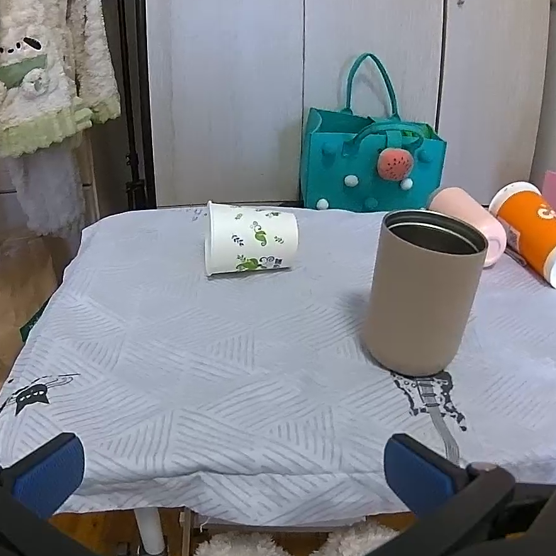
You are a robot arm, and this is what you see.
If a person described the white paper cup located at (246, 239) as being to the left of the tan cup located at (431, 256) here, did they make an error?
No

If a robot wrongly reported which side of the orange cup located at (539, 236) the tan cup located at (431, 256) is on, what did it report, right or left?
Right

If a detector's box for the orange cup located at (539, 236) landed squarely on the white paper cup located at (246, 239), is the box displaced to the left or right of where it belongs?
Left

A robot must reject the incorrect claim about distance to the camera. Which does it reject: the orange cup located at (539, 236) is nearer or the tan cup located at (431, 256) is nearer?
The orange cup is nearer

